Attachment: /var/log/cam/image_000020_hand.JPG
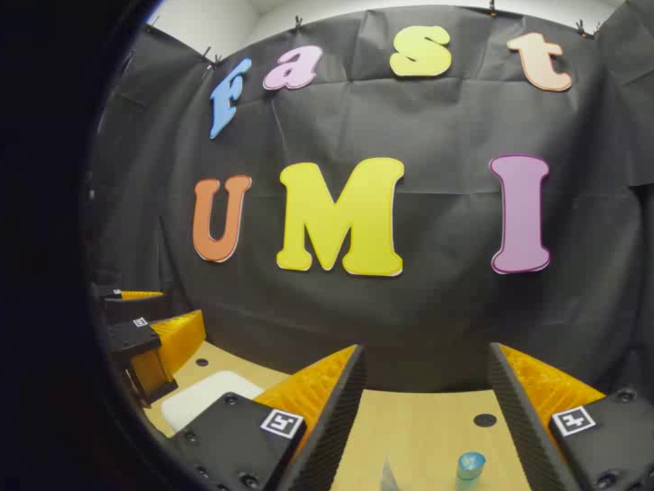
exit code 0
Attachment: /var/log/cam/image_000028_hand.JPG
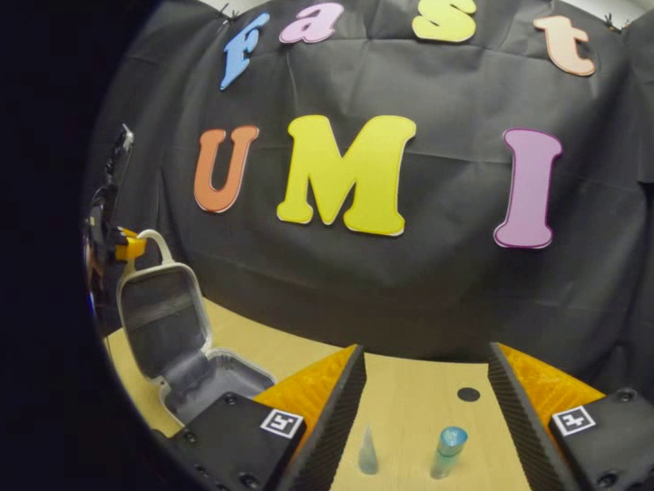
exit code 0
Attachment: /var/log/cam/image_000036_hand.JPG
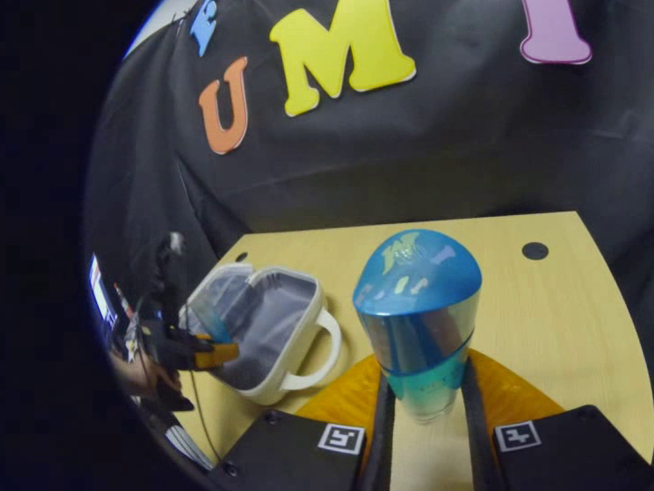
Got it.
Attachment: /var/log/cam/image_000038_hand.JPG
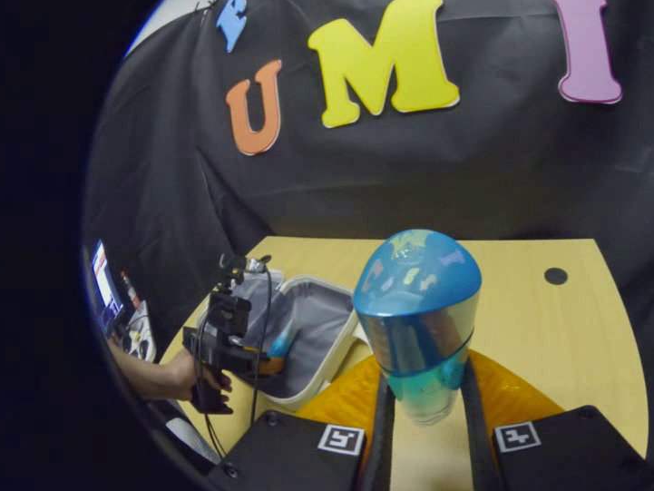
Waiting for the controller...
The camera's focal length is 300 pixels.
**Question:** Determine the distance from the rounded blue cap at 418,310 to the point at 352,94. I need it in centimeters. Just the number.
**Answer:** 74.0

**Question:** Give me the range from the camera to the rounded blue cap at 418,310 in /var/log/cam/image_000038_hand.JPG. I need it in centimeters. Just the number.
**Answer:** 7.3

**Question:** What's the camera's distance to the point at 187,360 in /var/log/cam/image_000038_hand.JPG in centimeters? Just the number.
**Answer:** 36.2

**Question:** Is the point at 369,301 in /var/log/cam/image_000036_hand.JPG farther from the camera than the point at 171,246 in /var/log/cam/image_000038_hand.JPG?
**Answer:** No

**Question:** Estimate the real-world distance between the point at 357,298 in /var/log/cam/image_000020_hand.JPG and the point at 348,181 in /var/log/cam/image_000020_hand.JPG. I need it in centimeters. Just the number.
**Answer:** 34.2

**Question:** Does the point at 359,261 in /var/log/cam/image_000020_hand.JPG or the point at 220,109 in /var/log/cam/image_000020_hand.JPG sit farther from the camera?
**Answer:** point at 220,109 in /var/log/cam/image_000020_hand.JPG

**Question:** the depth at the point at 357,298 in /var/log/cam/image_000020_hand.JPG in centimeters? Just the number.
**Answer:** 74.9

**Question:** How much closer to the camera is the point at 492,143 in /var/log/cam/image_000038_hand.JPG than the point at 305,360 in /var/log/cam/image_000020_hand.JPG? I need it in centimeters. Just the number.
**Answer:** 28.7

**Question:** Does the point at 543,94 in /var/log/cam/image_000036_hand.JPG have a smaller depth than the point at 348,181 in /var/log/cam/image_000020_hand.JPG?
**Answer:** Yes

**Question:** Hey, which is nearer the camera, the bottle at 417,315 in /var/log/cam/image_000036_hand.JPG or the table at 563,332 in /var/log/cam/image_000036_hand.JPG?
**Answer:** bottle

